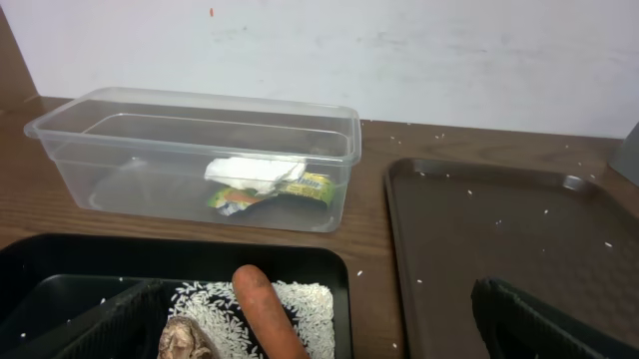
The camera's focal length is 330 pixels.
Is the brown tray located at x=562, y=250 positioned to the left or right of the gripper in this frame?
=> right
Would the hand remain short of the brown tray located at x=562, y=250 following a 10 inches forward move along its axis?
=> No.
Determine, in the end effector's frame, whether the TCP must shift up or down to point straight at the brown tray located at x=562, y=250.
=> Down.
